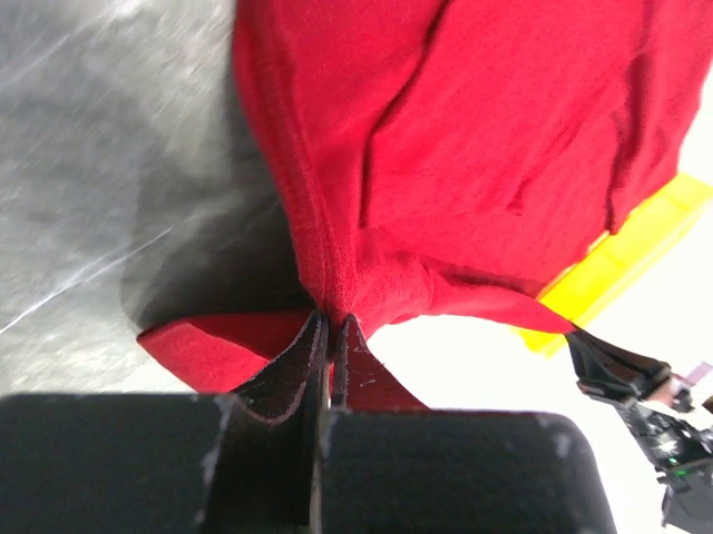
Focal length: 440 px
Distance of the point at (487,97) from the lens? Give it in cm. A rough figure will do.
Approximately 22cm.

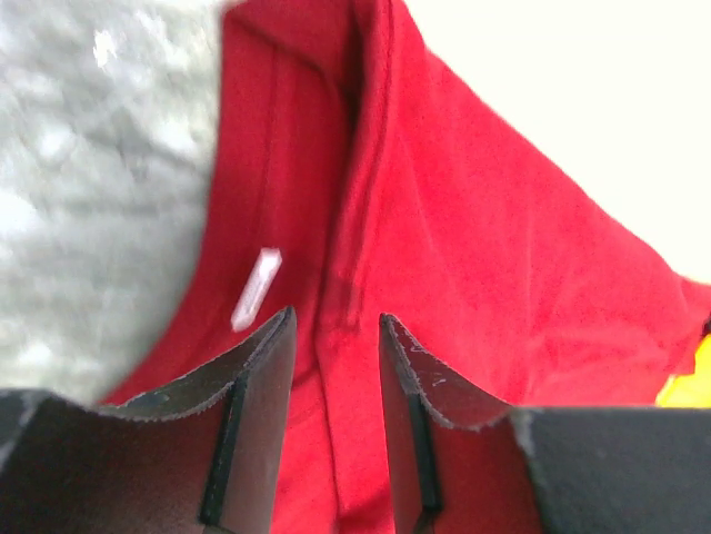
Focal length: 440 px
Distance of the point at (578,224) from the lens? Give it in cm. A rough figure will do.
Approximately 26cm.

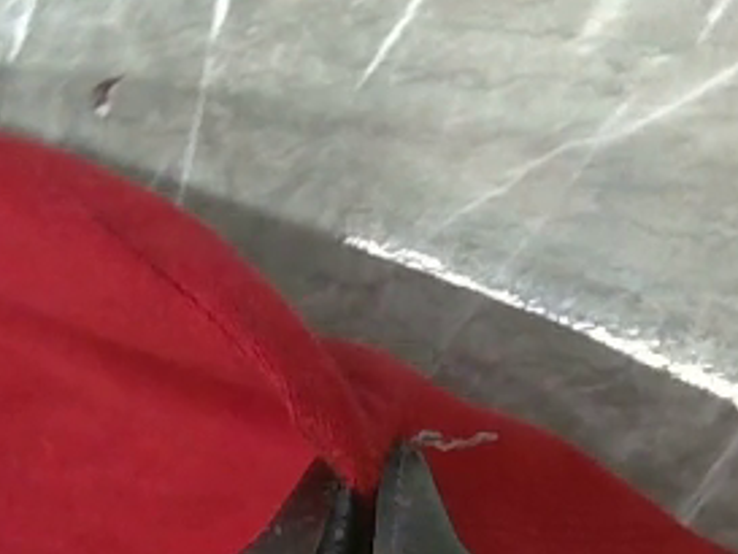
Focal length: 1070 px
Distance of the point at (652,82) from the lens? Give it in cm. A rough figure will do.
Approximately 27cm.

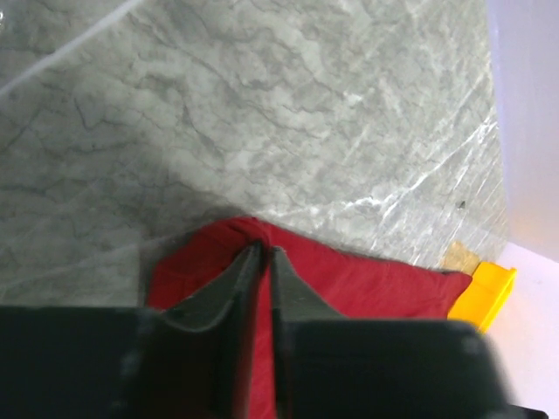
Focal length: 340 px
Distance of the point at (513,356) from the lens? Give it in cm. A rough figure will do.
Approximately 83cm.

